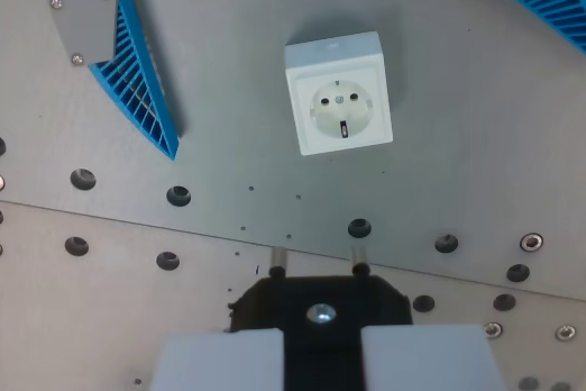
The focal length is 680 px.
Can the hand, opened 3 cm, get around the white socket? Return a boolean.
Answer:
False
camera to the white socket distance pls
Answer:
41.3 cm.
